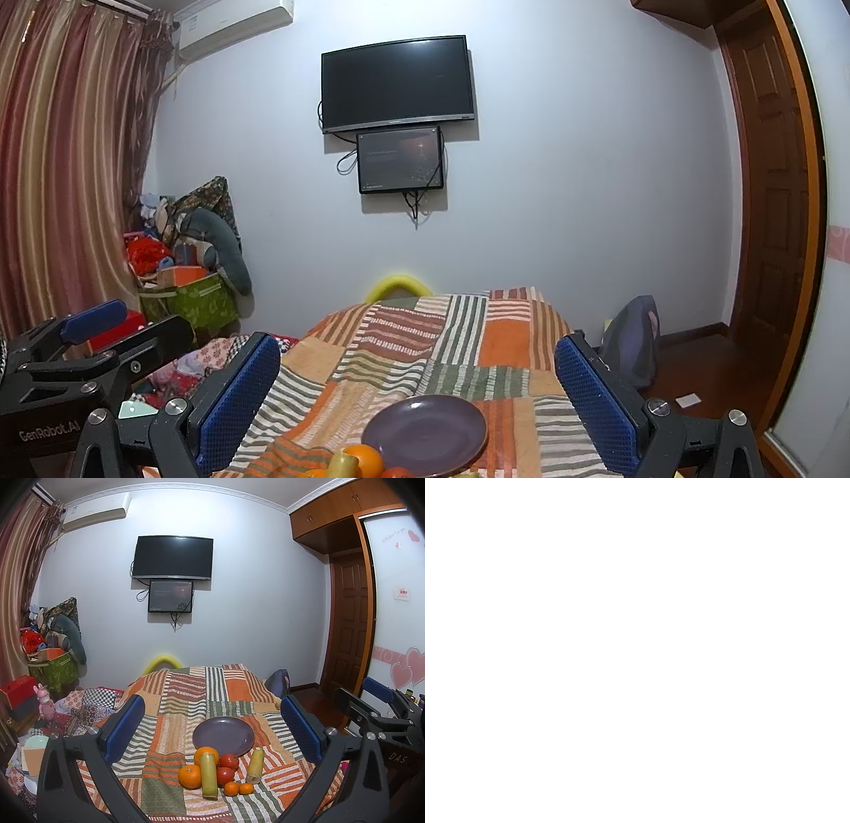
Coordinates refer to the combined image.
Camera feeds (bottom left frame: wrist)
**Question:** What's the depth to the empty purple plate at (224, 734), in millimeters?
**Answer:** 486

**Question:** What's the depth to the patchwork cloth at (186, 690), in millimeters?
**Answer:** 721

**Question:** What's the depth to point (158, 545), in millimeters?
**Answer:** 1221

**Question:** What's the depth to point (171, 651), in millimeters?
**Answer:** 1538

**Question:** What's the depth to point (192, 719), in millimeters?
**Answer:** 561

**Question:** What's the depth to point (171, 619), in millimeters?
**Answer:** 1477

